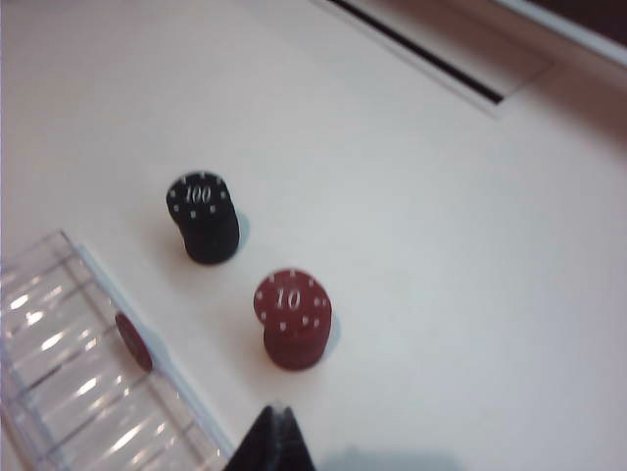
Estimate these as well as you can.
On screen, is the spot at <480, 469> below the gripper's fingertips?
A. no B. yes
B

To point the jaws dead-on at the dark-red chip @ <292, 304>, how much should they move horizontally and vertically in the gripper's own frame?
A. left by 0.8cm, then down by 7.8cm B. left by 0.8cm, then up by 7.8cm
A

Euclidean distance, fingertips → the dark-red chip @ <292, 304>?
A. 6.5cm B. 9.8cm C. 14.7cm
C

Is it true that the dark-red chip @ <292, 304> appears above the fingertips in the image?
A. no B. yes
B

